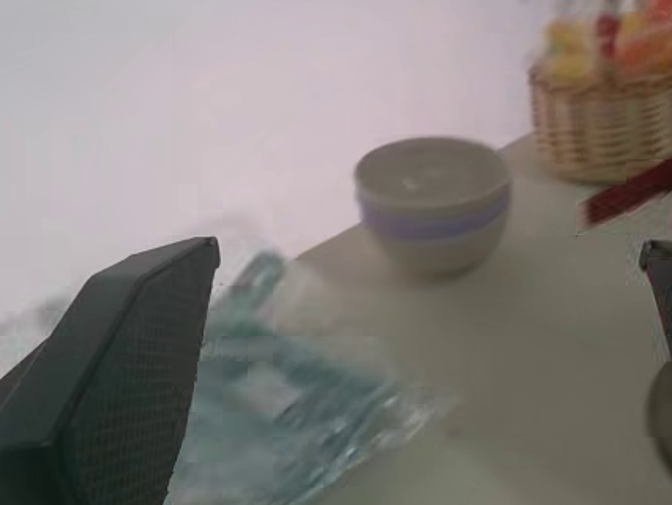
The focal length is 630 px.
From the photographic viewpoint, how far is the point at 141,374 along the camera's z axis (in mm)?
76

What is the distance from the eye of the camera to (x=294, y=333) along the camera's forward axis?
49.0cm

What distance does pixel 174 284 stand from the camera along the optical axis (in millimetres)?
88

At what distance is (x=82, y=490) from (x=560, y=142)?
647 mm

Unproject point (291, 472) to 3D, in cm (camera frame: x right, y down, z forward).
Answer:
(-2.7, 13.2, 38.6)

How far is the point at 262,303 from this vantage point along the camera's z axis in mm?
518

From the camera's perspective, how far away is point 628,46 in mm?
575

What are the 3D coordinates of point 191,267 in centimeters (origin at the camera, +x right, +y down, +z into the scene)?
(-2.1, 0.2, 9.5)

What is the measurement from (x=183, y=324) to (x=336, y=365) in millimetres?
359

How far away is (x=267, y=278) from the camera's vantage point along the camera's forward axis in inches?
19.56

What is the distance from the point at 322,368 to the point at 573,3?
0.433m

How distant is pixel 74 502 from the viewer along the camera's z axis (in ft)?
0.213

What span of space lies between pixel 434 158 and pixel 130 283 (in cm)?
50.3

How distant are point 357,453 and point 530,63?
1.485ft

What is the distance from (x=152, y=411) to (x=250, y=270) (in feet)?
1.392

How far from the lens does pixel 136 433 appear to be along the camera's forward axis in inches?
2.94

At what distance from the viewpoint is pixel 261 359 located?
1.384 feet

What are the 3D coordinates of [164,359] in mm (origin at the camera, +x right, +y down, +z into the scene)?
(-22, 14, 83)
